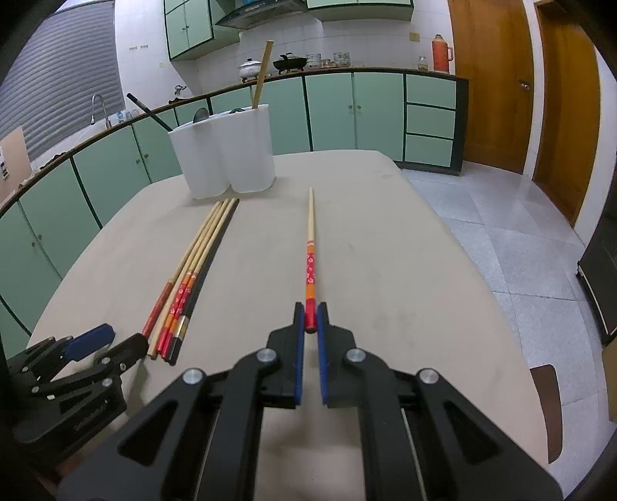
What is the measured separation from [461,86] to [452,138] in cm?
41.5

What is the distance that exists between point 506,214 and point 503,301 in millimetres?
758

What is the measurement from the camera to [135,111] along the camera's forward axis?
54.53 inches

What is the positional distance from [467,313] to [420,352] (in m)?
0.051

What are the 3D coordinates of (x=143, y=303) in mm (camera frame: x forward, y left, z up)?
(181, 160, -49)

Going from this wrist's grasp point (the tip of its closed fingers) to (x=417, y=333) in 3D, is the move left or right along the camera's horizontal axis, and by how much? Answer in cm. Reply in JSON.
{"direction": "right", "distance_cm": 6.9}

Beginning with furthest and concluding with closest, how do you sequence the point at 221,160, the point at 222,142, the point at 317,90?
the point at 317,90 > the point at 221,160 > the point at 222,142

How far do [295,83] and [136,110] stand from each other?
1454mm

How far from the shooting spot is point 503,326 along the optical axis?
0.125 meters

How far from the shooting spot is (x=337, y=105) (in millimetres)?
1464

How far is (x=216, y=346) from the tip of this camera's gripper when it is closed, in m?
0.075

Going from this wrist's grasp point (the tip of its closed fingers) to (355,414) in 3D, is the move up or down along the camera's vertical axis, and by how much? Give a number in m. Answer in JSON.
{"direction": "down", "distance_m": 0.052}

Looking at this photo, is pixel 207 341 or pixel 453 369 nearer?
pixel 453 369

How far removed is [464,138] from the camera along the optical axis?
1.280 meters

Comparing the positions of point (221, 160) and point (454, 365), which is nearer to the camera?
point (454, 365)

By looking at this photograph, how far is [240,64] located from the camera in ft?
5.959

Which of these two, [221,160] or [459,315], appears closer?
[459,315]

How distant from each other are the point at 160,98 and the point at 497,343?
8.936ft

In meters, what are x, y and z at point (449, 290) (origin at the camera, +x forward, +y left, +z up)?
(0.161, -0.109, -0.029)

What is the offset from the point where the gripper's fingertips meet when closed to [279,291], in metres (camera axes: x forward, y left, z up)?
(0.052, 0.025, 0.006)

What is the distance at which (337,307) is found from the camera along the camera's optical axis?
0.539 feet

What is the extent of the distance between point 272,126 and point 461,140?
148.1 cm

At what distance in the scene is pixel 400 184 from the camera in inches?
12.02

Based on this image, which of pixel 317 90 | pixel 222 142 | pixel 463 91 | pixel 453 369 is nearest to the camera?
pixel 453 369

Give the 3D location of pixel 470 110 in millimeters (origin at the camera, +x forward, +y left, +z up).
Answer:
(1478, -1447, 1286)

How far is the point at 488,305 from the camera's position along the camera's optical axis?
0.465 feet

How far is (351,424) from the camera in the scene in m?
0.101
